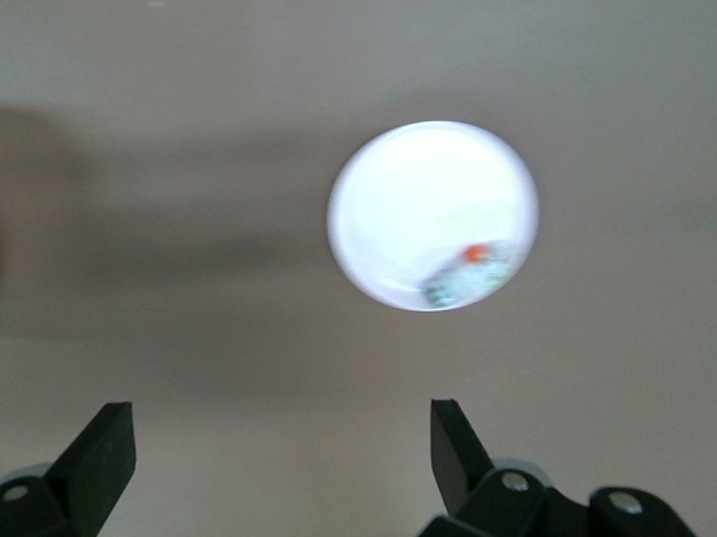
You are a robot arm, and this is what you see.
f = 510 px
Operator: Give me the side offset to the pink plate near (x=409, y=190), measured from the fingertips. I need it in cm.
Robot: Right by 10.3 cm
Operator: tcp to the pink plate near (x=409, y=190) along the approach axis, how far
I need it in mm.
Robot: 325 mm
